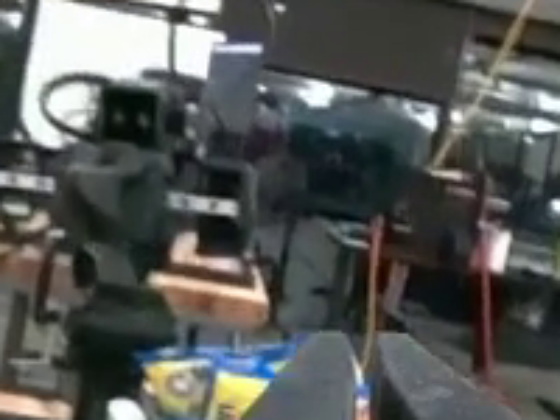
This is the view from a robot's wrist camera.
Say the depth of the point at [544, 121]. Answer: 507 centimeters
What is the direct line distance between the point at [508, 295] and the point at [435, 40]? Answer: 147 centimeters
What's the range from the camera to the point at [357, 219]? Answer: 503 centimeters
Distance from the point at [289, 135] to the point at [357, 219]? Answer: 59 centimeters
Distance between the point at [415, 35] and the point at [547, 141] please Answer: 94 centimeters
